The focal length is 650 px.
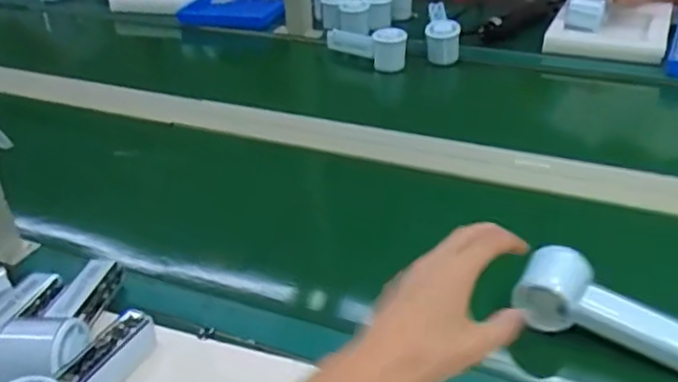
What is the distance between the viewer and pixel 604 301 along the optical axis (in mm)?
550

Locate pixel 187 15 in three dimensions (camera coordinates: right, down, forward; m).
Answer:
(-0.294, -0.342, 1.278)

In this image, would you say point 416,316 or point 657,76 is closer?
point 416,316

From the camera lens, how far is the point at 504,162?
96.7 cm

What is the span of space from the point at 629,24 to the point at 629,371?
72.6 centimetres

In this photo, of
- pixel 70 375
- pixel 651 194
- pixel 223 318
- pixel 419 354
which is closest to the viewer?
pixel 419 354

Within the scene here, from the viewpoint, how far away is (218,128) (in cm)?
101.1

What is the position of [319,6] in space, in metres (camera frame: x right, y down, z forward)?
(-0.035, -0.336, 1.185)

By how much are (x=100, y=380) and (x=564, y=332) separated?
385 mm

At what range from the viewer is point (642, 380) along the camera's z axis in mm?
548

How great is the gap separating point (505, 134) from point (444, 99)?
0.762ft

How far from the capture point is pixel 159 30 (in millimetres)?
1405

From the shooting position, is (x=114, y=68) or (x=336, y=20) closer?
(x=336, y=20)

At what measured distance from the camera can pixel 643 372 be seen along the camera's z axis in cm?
54.7

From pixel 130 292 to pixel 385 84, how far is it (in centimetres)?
58.9

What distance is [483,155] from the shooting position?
3.286ft

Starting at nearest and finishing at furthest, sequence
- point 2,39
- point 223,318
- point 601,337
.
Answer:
point 601,337
point 223,318
point 2,39

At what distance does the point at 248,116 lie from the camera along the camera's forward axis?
103.8 centimetres

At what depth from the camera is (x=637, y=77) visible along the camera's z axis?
1027mm

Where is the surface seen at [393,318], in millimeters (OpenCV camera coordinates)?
(34, 79, 406)

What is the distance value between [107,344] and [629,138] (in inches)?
51.37

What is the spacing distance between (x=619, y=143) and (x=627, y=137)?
21mm
